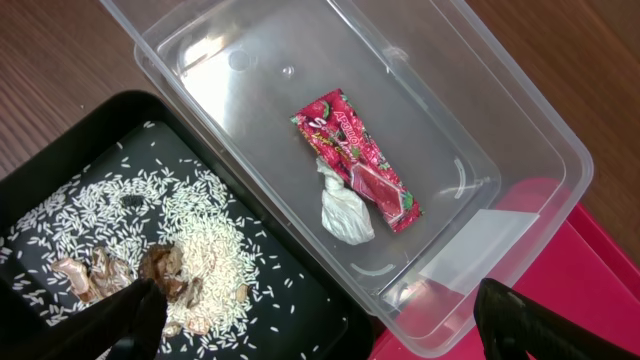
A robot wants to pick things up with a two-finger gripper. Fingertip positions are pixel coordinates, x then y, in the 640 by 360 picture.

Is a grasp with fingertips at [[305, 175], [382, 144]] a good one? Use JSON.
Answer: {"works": true}

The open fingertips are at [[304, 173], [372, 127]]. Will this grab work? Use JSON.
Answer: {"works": true}

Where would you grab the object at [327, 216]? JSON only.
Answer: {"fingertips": [[306, 190], [376, 138]]}

